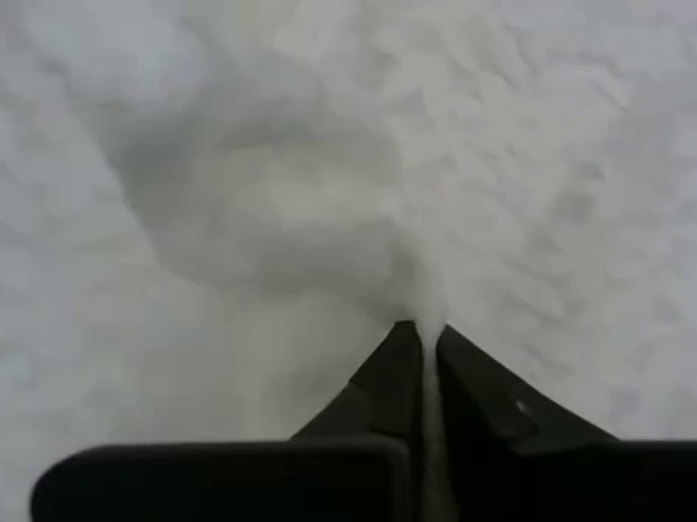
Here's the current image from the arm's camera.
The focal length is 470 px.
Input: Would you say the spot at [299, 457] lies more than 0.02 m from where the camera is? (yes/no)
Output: Yes
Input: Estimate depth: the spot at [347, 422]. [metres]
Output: Approximately 0.063 m
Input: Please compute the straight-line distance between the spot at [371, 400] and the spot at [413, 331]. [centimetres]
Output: Approximately 3.6 cm
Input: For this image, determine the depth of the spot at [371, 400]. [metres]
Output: Approximately 0.068 m
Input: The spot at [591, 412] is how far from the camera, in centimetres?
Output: Approximately 12.8 cm
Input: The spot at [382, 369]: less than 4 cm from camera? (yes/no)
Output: No
